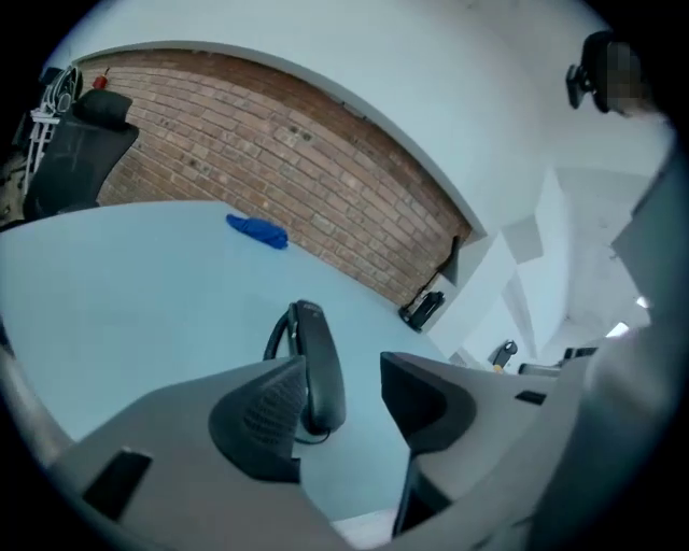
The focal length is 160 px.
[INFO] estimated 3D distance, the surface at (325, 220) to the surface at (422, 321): 66.1 centimeters.
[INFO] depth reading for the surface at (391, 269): 88.8 centimeters.
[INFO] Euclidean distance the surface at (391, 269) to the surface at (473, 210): 55.2 centimeters.
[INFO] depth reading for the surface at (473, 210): 68.8 centimeters.
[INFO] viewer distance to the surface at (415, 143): 54.7 centimeters.
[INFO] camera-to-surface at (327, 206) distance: 71.6 centimeters.
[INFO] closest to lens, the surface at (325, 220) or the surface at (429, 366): The surface at (429, 366).
